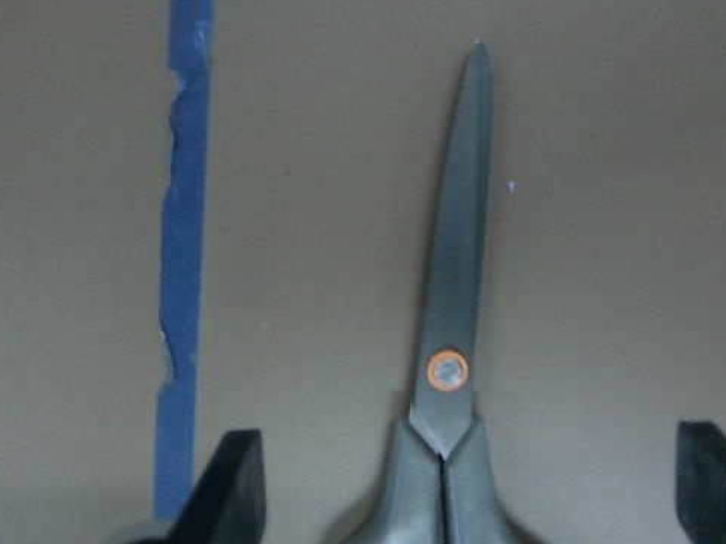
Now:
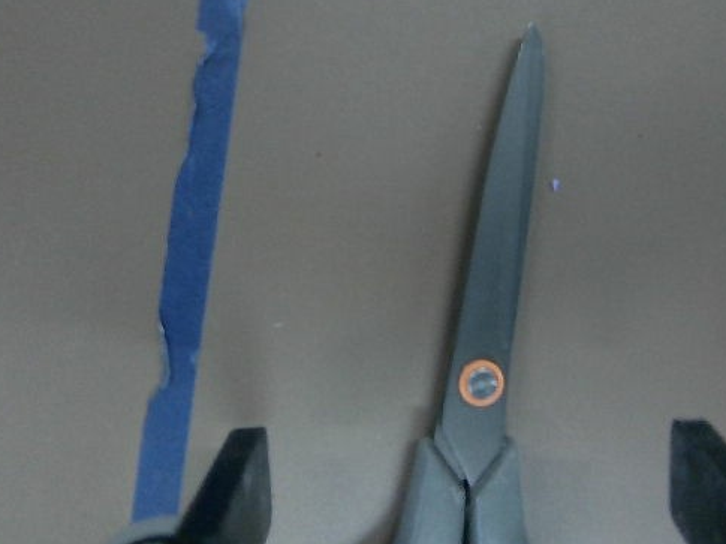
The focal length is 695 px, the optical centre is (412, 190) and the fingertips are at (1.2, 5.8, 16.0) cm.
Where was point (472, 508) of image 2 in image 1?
[446, 478]
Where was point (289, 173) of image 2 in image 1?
[263, 191]
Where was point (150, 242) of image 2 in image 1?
[145, 260]
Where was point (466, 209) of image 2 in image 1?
[427, 213]
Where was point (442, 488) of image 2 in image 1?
[416, 462]
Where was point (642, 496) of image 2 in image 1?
[611, 462]
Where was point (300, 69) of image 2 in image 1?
[265, 97]
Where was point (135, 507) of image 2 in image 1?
[155, 483]
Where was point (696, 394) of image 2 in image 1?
[660, 372]
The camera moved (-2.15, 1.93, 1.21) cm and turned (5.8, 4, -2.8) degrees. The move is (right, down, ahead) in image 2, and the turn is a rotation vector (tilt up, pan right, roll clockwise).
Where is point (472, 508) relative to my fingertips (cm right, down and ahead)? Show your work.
Same point in image 1: (446, 478)
Lens distortion: small
With the camera's turn undone = (446, 478) rotated by (-5.8, -4, 2.8) degrees = (381, 564)
Shift in x = 381 - 472 = -91 px
Pixels from centre = 381 - 412 = -31 px
Depth = (focal length · move right - pixels from centre · move ahead) / shift = (695 · (-2.15) - (-31) · 1.21) / (-91) = (-1494.25 - (-37.51)) / (-91) = -1456.74 / (-91) = 16.0 cm
Right of the camera = (x - centre x) · depth / focal length = (472 - 412) · 16.0 / 695 = 1.4 cm
Down from the camera = (y - centre y) · depth / focal length = (508 - 190) · 16.0 / 695 = 7.3 cm
From the fingertips = (right, down, depth) - fingertips = (1.4, 7.3, 16.0) - (1.2, 5.8, 16.0) = (0.2, 1.5, 0.0) cm
Between the fingers? maybe
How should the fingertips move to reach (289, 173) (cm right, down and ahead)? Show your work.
Same point in image 1: (263, 191)
Lens distortion: small
With the camera's turn undone = (263, 191) rotated by (-5.8, -4, 2.8) degrees = (209, 254)
Shift in y = 254 - 173 = 81 px
Pixels from centre = 254 - 190 = 64 px
Depth = (focal length · move down - pixels from centre · move ahead) / shift = (695 · 1.93 - 64 · 1.21) / 81 = (1341.35 - 77.44) / 81 = 1263.91 / 81 = 15.6 cm
Right of the camera = (x - centre x) · depth / focal length = (289 - 412) · 15.6 / 695 = -2.8 cm
Down from the camera = (y - centre y) · depth / focal length = (173 - 190) · 15.6 / 695 = -0.4 cm
From the fingertips = (right, down, depth) - fingertips = (-2.8, -0.4, 15.6) - (1.2, 5.8, 16.0) = (-4.0, -6.2, -0.4) cm
Between the fingers? no
